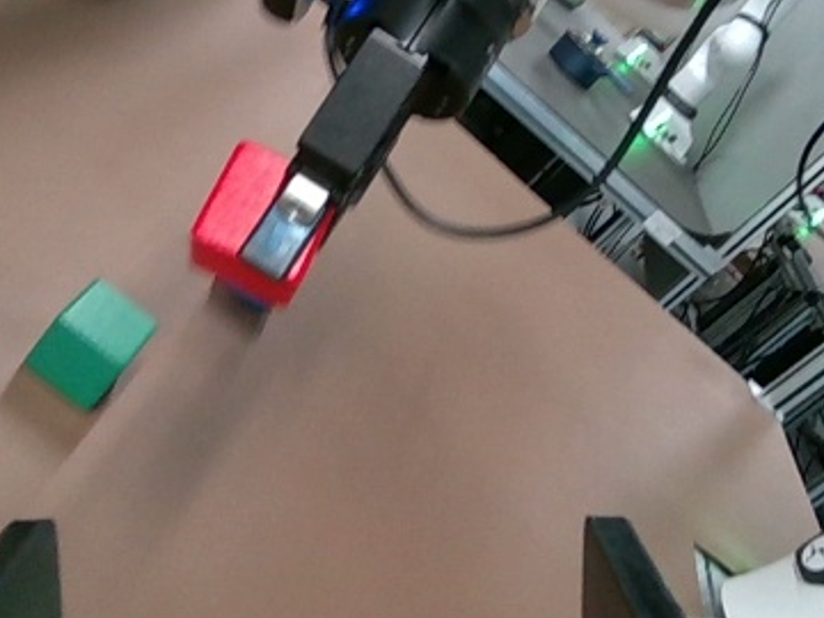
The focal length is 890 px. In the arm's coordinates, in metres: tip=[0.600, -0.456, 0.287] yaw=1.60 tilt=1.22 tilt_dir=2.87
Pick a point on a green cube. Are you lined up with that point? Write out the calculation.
Green cube: at (92, 344)
Spot straight below the gripper: below the image
Error right in the image ≈ 0.000 m
Error up in the image ≈ 0.294 m
Image right, in the arm's axes = (cos(yaw), sin(yaw)) = (cos(1.60), sin(1.60)) = (-0.029, 1.000)
Image up, in the arm's axes = (-sin(yaw), cos(yaw)) = (-1.000, -0.029)
Move = error right * image right + error up * image up = 0.000 * (-0.029, 1.000) + 0.294 * (-1.000, -0.029) = (-0.294, -0.009) m
New position = tip + move = (0.600, -0.456) + (-0.294, -0.009) = (0.306, -0.465) m
Distance to move = sqrt((-0.294)^2 + (-0.009)^2) = 0.294 m
Lined up (within 0.02 m)? 0.294 >= 0.02, so no
